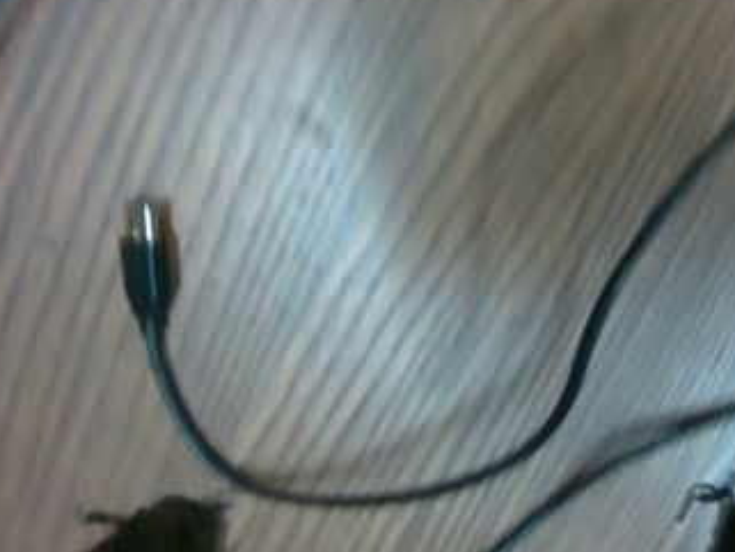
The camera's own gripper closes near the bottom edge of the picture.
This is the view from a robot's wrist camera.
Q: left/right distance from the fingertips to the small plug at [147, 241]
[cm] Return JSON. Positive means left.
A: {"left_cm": 11.5}
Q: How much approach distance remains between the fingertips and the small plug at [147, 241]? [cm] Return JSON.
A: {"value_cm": 16.9}
